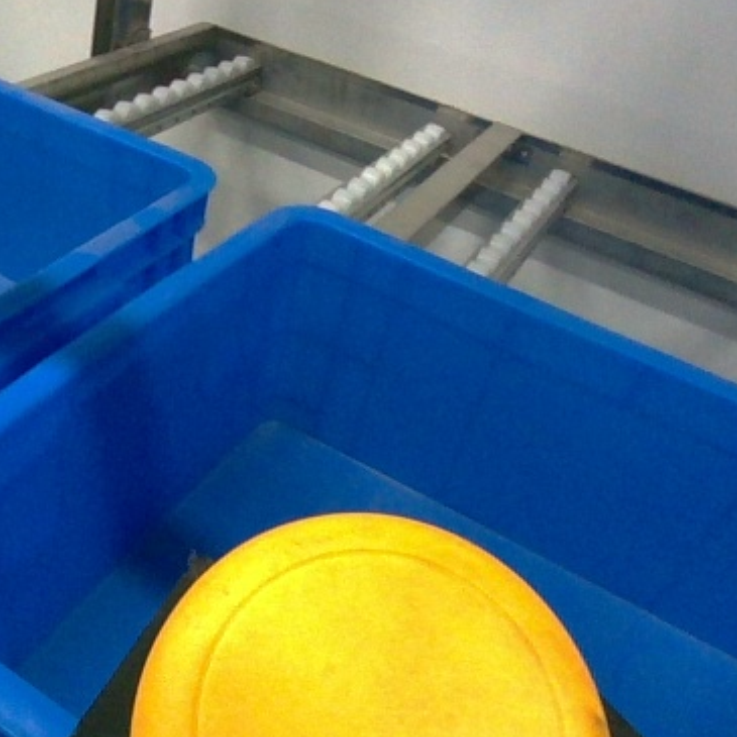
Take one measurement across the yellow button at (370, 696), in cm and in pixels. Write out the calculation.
True size ≈ 3.8 cm
Opposite edges: (136, 696), (598, 696)
Apparent size = 598 - 136 = 462 px
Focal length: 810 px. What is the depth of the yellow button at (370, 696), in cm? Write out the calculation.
Depth = focal length * true size / apparent size = 810 * 3.8 / 462 = 6.7 cm
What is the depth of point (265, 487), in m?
0.51
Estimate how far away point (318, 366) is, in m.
0.51
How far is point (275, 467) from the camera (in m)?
0.52
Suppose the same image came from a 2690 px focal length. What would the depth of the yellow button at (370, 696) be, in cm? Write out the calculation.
Depth = focal length * true size / apparent size = 2690 * 3.8 / 462 = 22.1 cm
